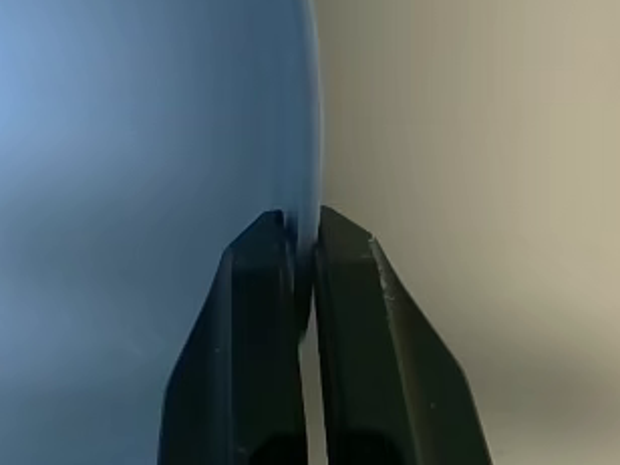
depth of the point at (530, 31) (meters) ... 0.154
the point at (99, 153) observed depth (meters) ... 0.150
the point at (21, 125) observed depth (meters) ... 0.153
